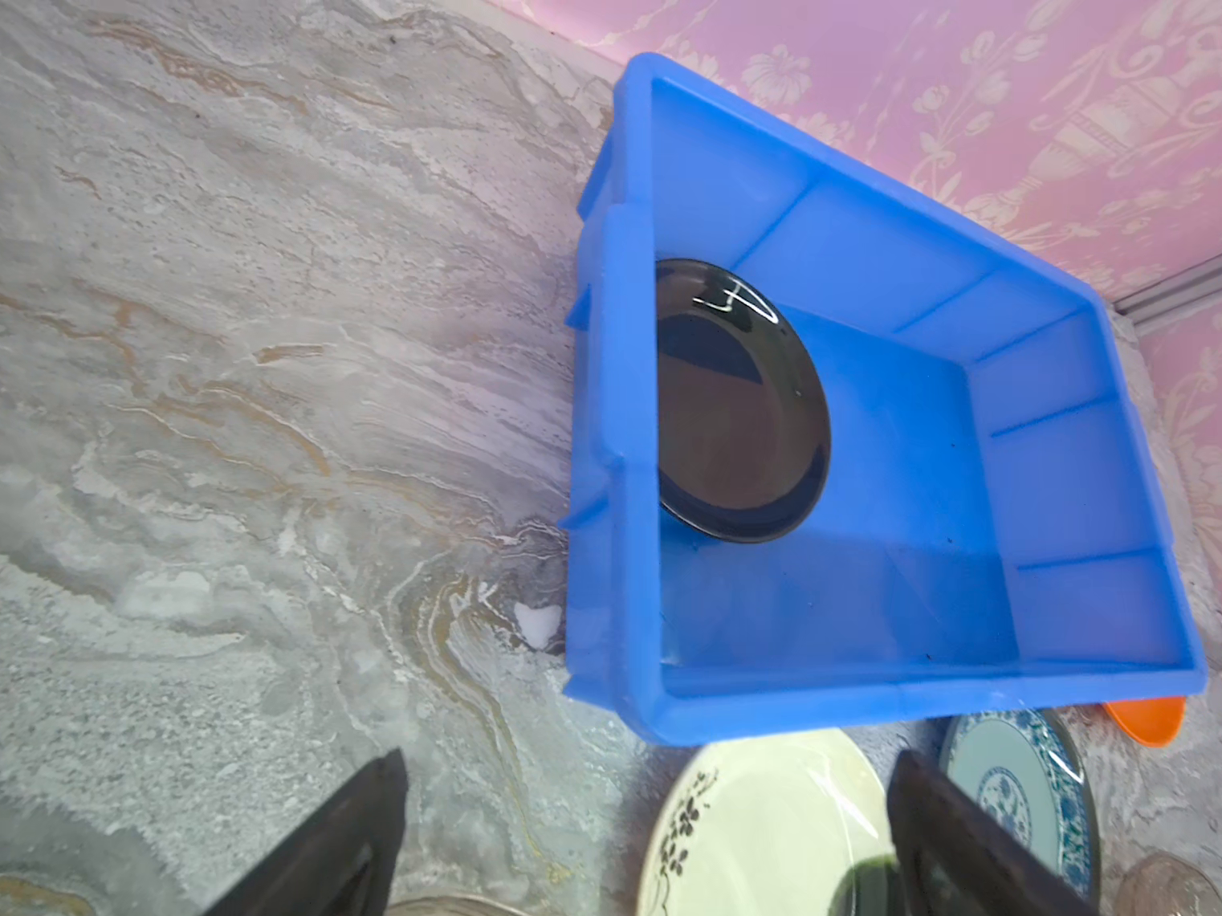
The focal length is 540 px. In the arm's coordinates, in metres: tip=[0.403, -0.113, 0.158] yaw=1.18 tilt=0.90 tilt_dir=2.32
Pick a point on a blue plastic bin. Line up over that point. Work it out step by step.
Blue plastic bin: pixel (971, 580)
Going straight down, the gripper lands at: (472, 720)
Error right in the picture ≈ 0.325 m
Error up in the picture ≈ 0.069 m
Picture right, in the arm's axes = (cos(yaw), sin(yaw)) = (cos(1.18), sin(1.18)) = (0.381, 0.925)
Picture up, in the arm's axes = (-sin(yaw), cos(yaw)) = (-0.925, 0.381)
Move = error right × picture right + error up × picture up = 0.325 × (0.381, 0.925) + 0.069 × (-0.925, 0.381) = (0.060, 0.327) m
Target = tip + move = (0.403, -0.113) + (0.060, 0.327) = (0.463, 0.214) m
Length of the move = √(0.060² + 0.327²) = 0.332 m
Already lined up (within 0.02 m)? 0.332 ≥ 0.02, so no
